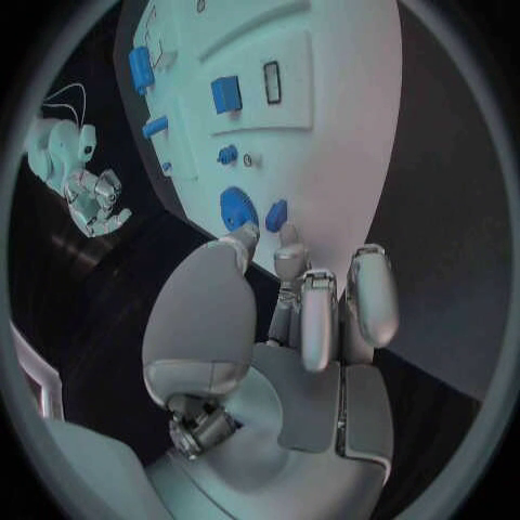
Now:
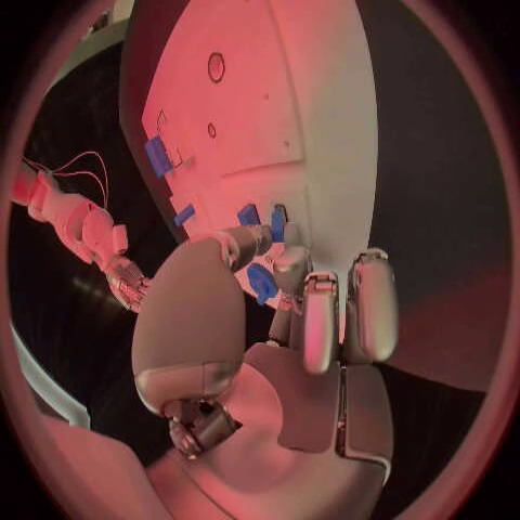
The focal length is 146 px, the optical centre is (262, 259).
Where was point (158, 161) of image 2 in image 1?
[139, 70]
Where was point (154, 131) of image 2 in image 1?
[141, 40]
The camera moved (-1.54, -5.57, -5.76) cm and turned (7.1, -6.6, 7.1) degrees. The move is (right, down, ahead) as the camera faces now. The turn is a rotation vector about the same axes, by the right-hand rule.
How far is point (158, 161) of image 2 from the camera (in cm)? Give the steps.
Match in image 1: (139, 70)
Lens distortion: too large to triangulate
Estimated depth ≈ 20.9 cm
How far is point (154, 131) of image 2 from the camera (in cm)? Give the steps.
Match in image 1: (141, 40)
Lens distortion: too large to triangulate
Estimated depth ≈ 19.8 cm
